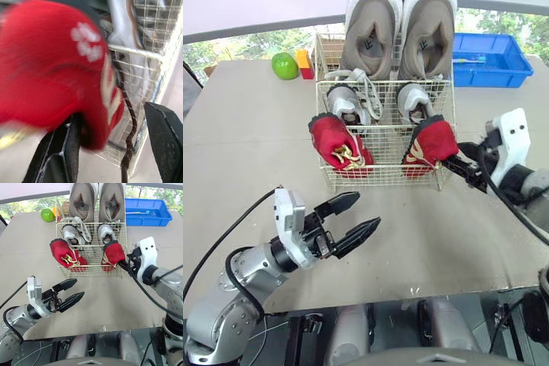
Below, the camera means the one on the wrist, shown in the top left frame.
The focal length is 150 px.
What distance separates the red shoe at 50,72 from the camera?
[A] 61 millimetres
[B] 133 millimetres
[A]
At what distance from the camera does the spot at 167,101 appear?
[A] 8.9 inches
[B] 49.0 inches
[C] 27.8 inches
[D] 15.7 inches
[A]
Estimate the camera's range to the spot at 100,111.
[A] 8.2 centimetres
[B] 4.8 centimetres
[A]
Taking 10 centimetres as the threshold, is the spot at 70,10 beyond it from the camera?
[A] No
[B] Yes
[A]
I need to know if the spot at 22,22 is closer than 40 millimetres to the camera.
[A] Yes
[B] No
[B]
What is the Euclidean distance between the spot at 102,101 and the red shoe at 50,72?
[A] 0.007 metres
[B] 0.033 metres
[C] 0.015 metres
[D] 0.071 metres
[B]
